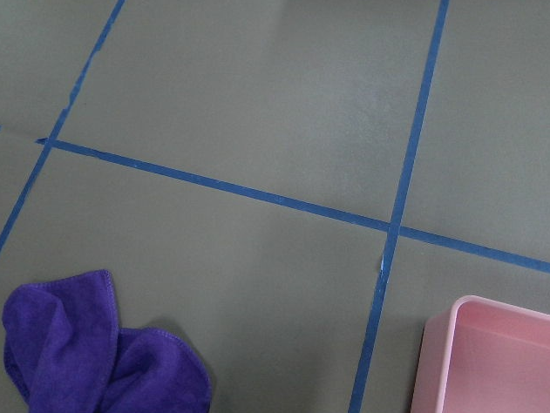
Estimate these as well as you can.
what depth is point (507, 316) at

302 mm

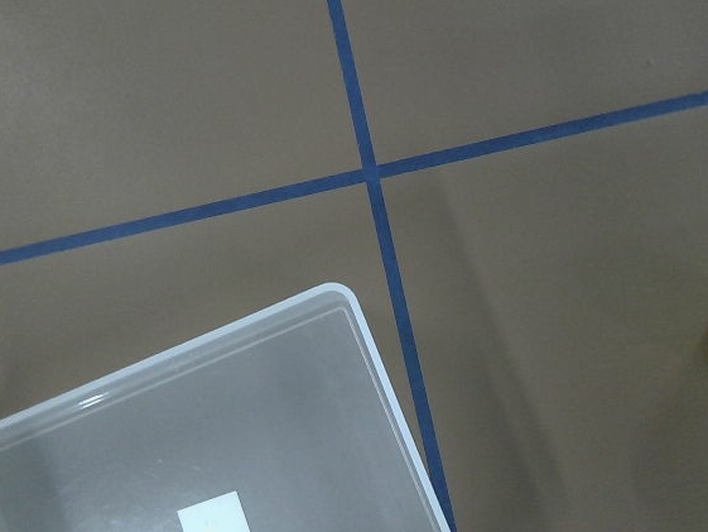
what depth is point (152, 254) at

422 mm

